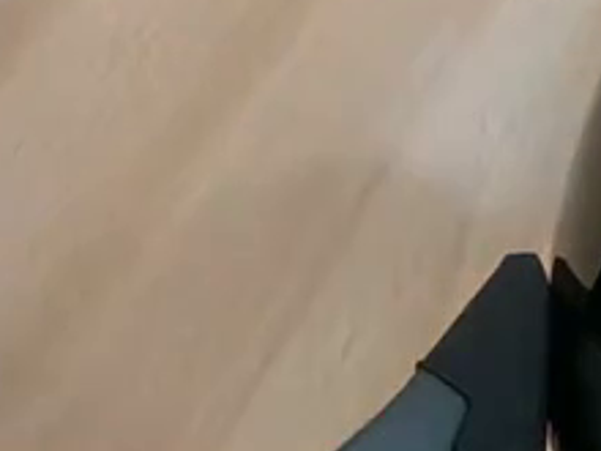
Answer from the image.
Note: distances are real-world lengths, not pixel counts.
the spot at x=422, y=293–the spot at x=482, y=39 distance:
5 cm.
d(the spot at x=564, y=165, the spot at x=96, y=58):
9 cm.
the spot at x=432, y=364 depth value:
8 cm.
distance between the spot at x=493, y=200 and the spot at x=198, y=176:
6 cm.
